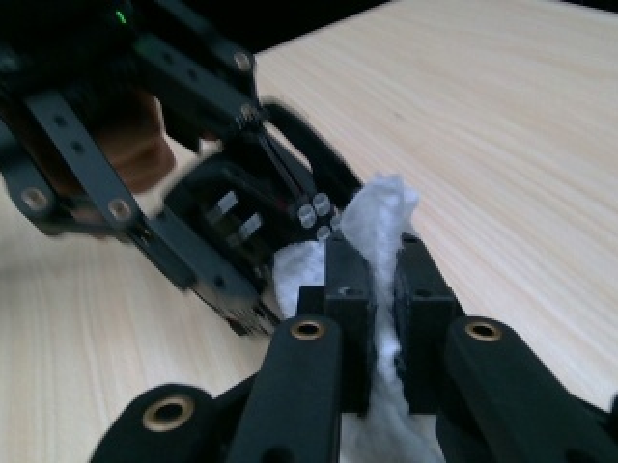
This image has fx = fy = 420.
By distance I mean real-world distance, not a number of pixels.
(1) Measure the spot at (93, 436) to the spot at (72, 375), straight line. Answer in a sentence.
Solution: The distance from the spot at (93, 436) to the spot at (72, 375) is 4.2 cm.
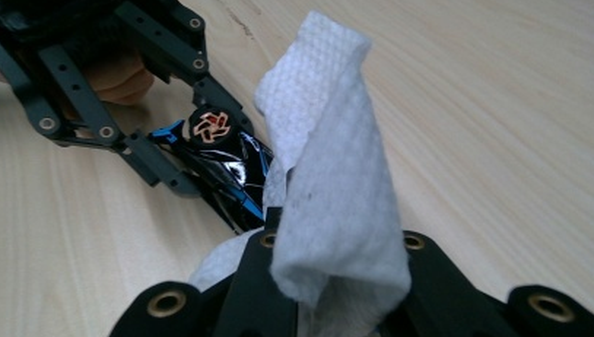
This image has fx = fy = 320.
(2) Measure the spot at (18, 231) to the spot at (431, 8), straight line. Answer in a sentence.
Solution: The distance from the spot at (18, 231) to the spot at (431, 8) is 38.5 cm.
